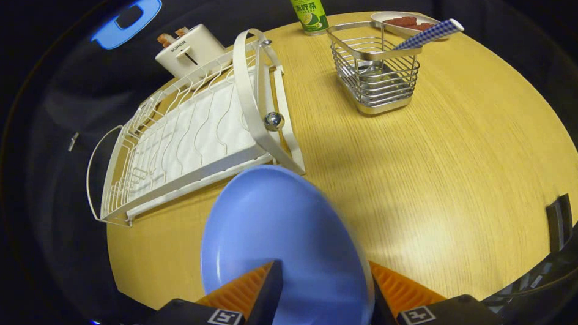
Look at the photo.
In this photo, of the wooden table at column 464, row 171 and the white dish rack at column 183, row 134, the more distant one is the white dish rack.
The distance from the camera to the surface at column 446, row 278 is 109 mm.
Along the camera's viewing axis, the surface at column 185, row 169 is 277 mm out.
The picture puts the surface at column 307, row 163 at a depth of 220 mm.
